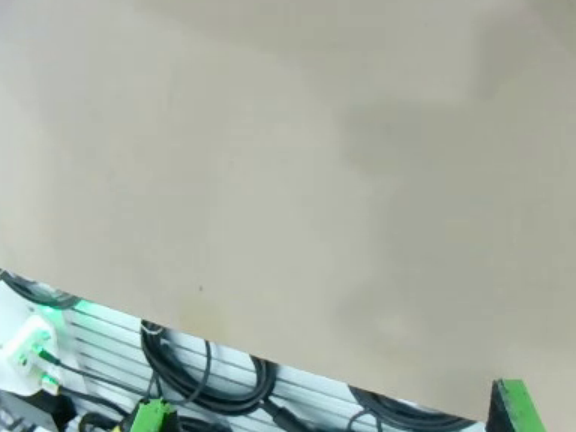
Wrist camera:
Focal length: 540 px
Need depth of the surface at (455,167) from the camera. (in meters) Number only. 0.276
The surface at (410,365) nearer to the lens than the surface at (48,194)? Yes
Checking: how far is the surface at (48,194) from the surface at (422,273) (meters)? Number only. 0.302
I want the depth gap: how far behind the surface at (455,288) is the surface at (5,14) (meters)? Number only. 0.048
camera to the surface at (422,273) distance pls
(in meters) Number only. 0.313
Quick one: depth of the surface at (462,162) (meters)? Number only. 0.273
The surface at (462,162) from the surface at (5,14), distance (meters)? Number only. 0.340
